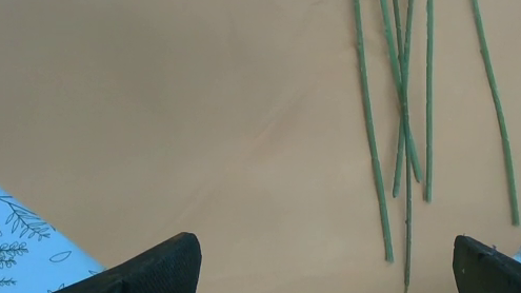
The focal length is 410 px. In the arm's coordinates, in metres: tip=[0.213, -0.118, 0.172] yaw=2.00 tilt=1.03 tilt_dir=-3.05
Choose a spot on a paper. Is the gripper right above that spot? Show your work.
Paper: pixel (199, 96)
Where the gripper would land: (216, 231)
Gap right in the image ≈ -0.015 m
Gap up in the image ≈ 0.094 m
Image right, in the arm's axes = (cos(yaw), sin(yaw)) = (cos(2.00), sin(2.00)) = (-0.416, 0.909)
Image up, in the arm's axes = (-sin(yaw), cos(yaw)) = (-0.909, -0.416)
Move = gap right × image right + gap up × image up = -0.015 × (-0.416, 0.909) + 0.094 × (-0.909, -0.416) = (-0.079, -0.053) m
New position = tip + move = (0.213, -0.118) + (-0.079, -0.053) = (0.134, -0.171) m
Distance to move = √((-0.079)² + (-0.053)²) = 0.095 m
Lined up (within 0.02 m)? 0.095 ≥ 0.02, so no
